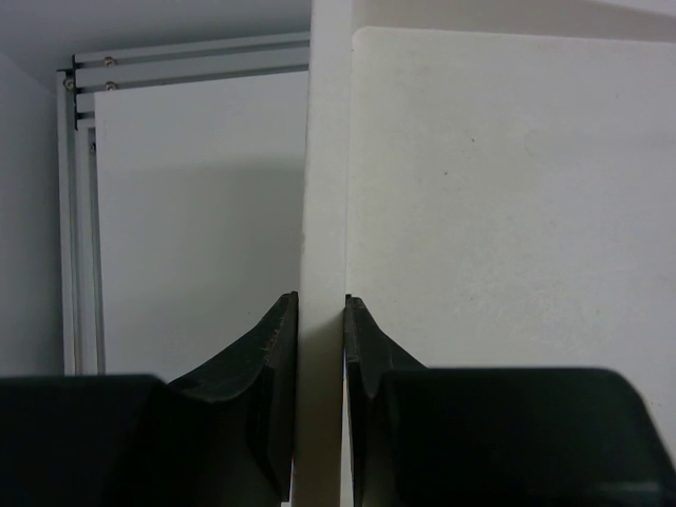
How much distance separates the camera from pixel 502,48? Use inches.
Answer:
8 in
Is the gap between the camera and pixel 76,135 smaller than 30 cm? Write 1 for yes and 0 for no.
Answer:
0
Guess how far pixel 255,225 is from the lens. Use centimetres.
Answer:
41 cm
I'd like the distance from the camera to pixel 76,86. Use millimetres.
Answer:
441 mm
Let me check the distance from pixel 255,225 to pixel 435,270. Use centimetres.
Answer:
27 cm
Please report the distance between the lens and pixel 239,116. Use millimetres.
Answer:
426 mm
